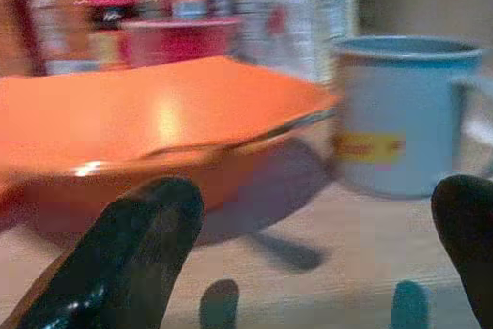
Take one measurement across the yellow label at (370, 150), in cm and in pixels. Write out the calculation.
Real size ≈ 1.7 cm
Opposite edges: (370, 133), (370, 163)
Apparent size = 163 − 133 = 30 px
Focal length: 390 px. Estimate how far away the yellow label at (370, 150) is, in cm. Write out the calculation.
Depth = focal length × real size ÷ apparent size = 390 × 1.7 ÷ 30 = 22.1 cm
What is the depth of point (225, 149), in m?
0.138
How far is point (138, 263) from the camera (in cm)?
6.6
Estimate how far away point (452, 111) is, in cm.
19.2
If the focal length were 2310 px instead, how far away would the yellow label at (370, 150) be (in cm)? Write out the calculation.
Depth = focal length × real size ÷ apparent size = 2310 × 1.7 ÷ 30 = 130.9 cm
